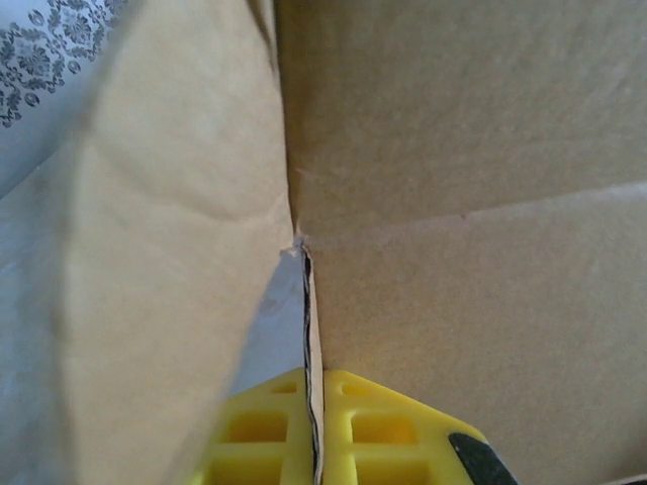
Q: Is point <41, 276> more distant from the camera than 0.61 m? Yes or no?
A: No
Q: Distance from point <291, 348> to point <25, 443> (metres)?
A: 0.195
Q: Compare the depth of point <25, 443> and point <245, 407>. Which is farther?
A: point <25, 443>
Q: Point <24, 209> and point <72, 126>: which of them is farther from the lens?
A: point <72, 126>
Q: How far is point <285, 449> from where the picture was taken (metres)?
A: 0.061
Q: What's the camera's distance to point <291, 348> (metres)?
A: 0.278
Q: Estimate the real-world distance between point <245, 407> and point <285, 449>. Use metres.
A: 0.014
